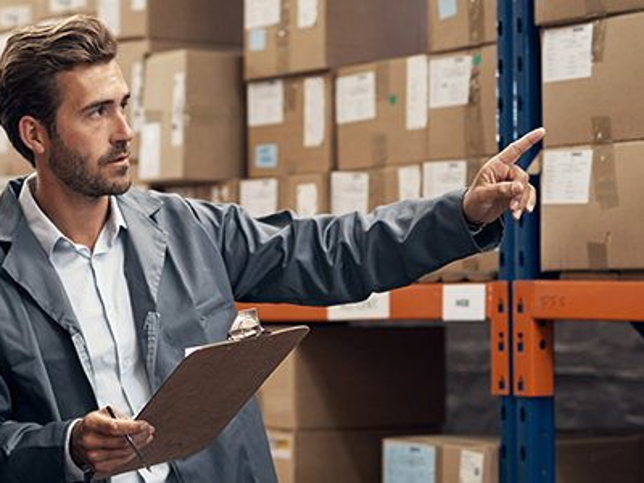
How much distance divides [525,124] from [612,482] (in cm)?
85

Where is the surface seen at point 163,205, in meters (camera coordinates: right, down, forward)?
(-0.26, -0.06, 2.25)

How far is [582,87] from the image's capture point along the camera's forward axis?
8.77 ft

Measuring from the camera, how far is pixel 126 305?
7.07 ft

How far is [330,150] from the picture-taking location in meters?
3.41

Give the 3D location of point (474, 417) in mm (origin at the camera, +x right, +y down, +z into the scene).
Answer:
(602, 696, 5340)

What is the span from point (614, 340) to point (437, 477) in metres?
1.99

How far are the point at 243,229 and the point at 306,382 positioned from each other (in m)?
1.20

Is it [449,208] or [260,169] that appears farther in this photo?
[260,169]

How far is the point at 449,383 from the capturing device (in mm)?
5401

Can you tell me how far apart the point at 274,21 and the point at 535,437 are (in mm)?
1338

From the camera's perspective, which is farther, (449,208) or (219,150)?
(219,150)

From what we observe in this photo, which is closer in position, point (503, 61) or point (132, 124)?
point (503, 61)

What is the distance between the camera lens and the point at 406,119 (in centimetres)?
319

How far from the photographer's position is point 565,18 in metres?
2.71

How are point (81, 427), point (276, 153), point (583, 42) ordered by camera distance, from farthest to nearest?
1. point (276, 153)
2. point (583, 42)
3. point (81, 427)

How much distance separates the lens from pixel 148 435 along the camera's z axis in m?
1.79

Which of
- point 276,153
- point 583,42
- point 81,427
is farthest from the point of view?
point 276,153

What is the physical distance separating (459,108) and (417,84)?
16 cm

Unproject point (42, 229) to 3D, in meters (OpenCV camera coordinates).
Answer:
(-0.43, -0.02, 2.14)

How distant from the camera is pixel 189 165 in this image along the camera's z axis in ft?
11.9

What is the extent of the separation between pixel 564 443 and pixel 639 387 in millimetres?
1963

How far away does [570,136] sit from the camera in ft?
8.85
